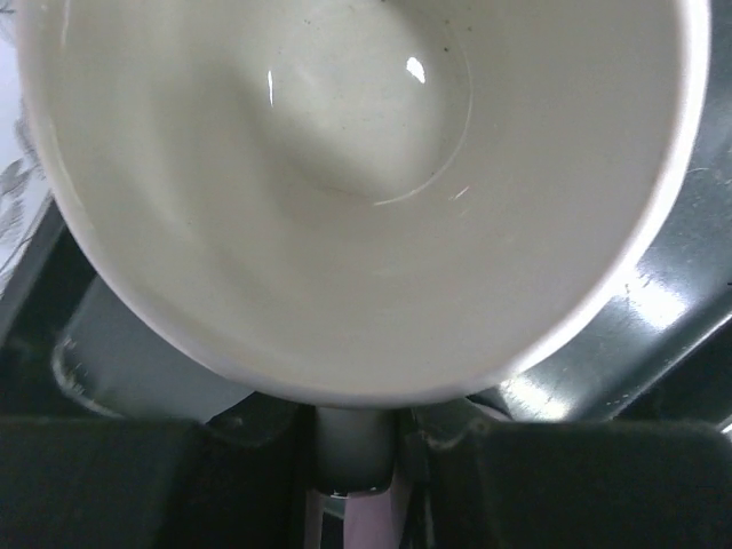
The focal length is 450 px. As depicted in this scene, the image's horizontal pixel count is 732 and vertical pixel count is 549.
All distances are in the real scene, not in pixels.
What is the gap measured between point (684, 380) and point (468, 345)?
0.173 m

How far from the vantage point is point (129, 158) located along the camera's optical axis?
77mm

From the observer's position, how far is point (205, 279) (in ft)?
0.255

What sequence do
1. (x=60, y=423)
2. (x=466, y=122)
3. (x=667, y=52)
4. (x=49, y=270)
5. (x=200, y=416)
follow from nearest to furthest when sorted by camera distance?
(x=60, y=423) → (x=667, y=52) → (x=466, y=122) → (x=49, y=270) → (x=200, y=416)

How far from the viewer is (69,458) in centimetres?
3.2

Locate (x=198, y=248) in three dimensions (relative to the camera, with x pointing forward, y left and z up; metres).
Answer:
(0.081, 0.031, 0.006)

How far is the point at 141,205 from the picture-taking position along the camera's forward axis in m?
0.076

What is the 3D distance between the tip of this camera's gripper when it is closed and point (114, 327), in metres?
0.087

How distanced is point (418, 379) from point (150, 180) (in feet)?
0.193

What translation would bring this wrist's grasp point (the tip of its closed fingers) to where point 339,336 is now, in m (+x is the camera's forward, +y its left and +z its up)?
(-0.071, 0.001, 0.009)

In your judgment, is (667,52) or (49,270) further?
(49,270)

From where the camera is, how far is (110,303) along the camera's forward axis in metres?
0.153

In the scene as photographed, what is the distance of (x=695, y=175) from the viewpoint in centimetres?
15.3

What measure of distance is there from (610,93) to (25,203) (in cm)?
16.1

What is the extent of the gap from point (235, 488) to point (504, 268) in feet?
0.205

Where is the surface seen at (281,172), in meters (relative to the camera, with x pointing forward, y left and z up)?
(0.120, 0.023, 0.029)

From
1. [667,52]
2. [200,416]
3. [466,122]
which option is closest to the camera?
[667,52]

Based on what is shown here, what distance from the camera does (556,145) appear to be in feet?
0.273

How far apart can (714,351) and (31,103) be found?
0.779 feet

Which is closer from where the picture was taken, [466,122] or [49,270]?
[466,122]

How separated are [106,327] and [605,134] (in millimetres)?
162

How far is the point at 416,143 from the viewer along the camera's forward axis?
129 millimetres

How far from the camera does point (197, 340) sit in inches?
2.71

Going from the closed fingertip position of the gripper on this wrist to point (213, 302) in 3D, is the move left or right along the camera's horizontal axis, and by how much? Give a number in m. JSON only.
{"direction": "left", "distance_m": 0.023}

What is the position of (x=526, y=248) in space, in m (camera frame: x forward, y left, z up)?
(0.080, -0.028, 0.006)

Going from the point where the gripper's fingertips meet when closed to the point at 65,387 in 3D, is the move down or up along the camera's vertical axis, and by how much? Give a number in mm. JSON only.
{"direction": "down", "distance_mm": 21}
